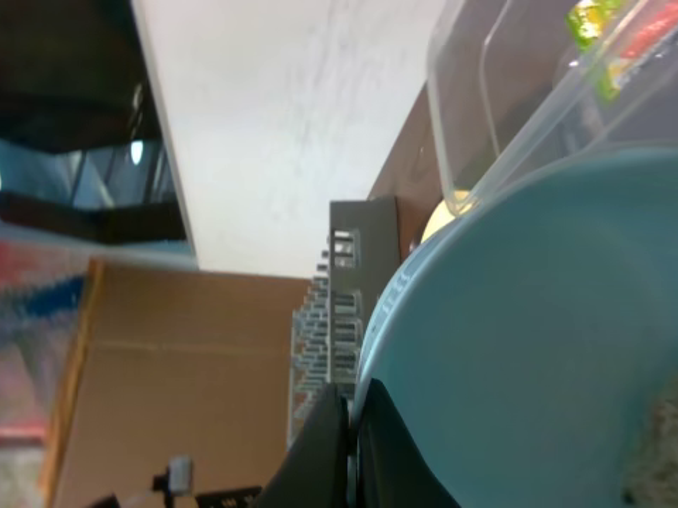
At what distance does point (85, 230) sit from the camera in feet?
3.545

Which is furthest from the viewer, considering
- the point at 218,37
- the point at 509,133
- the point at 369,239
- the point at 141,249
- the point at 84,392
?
the point at 141,249

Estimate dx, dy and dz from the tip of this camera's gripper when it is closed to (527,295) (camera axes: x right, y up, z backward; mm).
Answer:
(48, 24, -24)

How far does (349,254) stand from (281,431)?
62.4 centimetres

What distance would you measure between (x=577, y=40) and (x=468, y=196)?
111mm

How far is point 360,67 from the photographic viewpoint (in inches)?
22.95

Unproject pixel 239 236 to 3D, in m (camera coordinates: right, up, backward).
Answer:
(-0.223, 0.040, -1.033)

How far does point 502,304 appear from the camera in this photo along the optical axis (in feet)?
0.386

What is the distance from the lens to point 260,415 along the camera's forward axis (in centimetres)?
108.8

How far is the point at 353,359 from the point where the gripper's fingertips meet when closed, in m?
0.497

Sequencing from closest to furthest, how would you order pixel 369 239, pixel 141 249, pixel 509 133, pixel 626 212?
pixel 626 212 → pixel 509 133 → pixel 369 239 → pixel 141 249

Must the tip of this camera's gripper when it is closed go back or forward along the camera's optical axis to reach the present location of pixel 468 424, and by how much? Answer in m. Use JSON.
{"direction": "forward", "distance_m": 0.030}

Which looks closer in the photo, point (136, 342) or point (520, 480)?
point (520, 480)

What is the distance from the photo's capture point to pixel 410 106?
0.650 meters

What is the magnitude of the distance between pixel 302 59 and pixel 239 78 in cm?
9.2

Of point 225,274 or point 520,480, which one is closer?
point 520,480

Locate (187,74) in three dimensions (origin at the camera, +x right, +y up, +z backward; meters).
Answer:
(-0.198, 0.236, -0.598)

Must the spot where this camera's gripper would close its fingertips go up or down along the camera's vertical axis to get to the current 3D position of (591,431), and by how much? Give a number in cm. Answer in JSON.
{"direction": "down", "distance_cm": 1.8}

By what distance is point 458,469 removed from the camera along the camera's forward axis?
127 millimetres

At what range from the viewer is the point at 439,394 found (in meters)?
0.120

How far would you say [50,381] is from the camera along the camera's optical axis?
1040 millimetres

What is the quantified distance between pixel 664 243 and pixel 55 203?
1.218 metres

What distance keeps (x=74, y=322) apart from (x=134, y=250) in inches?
8.46

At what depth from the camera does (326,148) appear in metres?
0.741

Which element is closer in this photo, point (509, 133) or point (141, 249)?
point (509, 133)

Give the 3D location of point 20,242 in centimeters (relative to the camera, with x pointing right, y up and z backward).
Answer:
(-76.4, 2.9, -110.0)

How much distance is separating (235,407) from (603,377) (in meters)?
1.059
